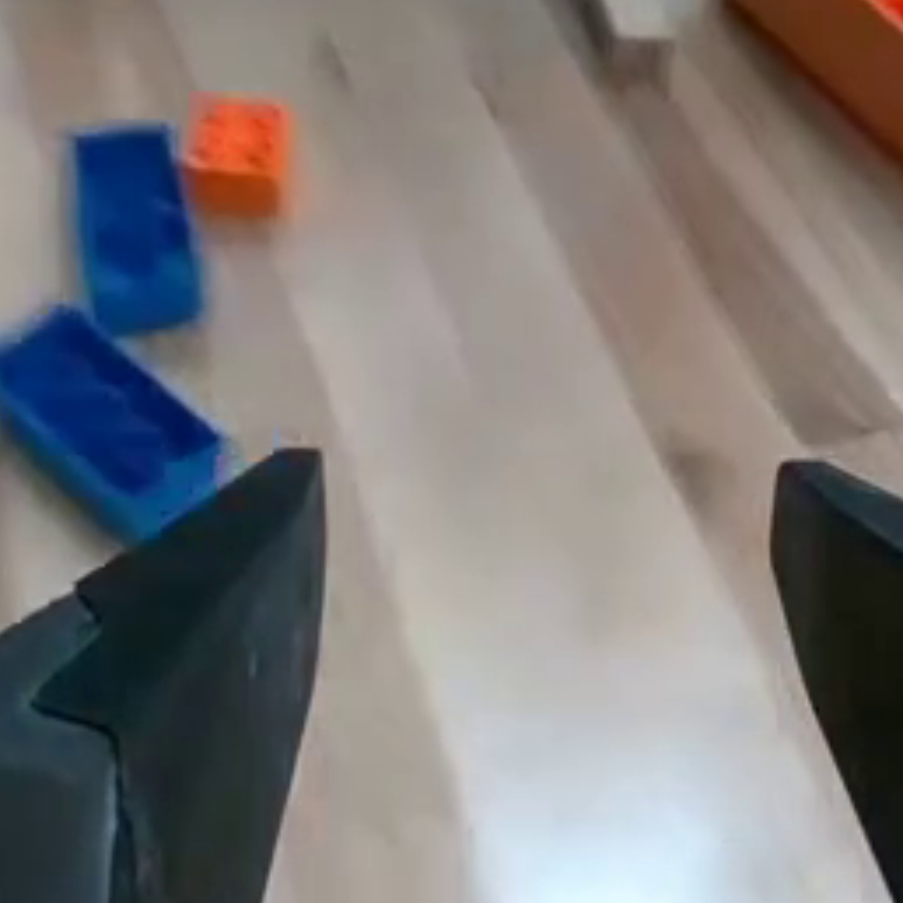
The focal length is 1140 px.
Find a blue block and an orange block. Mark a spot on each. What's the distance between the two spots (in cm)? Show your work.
Blue block: pixel (103, 425), depth ≈ 28.8 cm
Orange block: pixel (243, 127), depth ≈ 36.4 cm
Gap across the image ≈ 9.0 cm
Depth gap = 36.4 - 28.8 = 7.6 cm
Total distance = √(gap across the image² + depth gap²) = √(9.0² + 7.6²) = 11.8 cm
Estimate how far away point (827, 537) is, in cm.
9.3
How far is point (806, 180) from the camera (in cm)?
41.5
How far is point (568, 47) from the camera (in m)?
0.445
